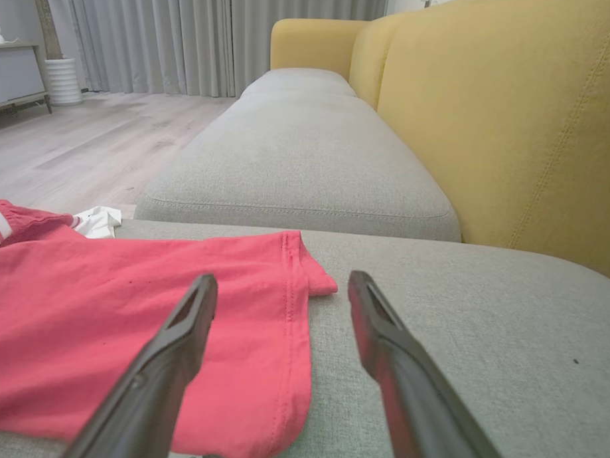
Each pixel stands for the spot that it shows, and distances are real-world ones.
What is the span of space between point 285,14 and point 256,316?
3565 mm

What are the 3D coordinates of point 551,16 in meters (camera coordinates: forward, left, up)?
(0.468, -0.328, 0.282)

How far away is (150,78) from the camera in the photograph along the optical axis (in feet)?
11.143

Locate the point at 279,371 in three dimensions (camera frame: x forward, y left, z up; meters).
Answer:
(0.183, 0.015, -0.082)

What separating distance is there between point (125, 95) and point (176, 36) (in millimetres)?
786

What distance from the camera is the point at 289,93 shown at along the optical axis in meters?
1.274

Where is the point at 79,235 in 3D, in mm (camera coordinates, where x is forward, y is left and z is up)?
(281, 205, -5)

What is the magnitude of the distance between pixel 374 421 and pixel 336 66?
8.774 feet

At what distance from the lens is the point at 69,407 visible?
15.1cm

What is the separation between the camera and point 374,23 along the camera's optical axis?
6.342 ft

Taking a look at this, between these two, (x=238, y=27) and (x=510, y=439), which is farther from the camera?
(x=238, y=27)

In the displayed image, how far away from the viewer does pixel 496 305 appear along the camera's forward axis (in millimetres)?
282

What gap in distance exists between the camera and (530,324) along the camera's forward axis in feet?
0.870

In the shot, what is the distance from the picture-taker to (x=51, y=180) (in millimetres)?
1364

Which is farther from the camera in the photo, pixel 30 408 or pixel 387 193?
pixel 387 193

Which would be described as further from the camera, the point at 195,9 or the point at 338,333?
the point at 195,9

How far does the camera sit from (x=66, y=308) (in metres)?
0.194

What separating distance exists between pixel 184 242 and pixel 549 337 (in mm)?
303

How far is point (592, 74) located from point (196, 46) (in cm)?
356.4

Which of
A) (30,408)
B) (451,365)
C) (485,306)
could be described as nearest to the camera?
(30,408)

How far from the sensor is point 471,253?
37.6cm

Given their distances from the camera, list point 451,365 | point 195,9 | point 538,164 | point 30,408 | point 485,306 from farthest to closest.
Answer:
1. point 195,9
2. point 538,164
3. point 485,306
4. point 451,365
5. point 30,408

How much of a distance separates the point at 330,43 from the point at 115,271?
2.599 meters
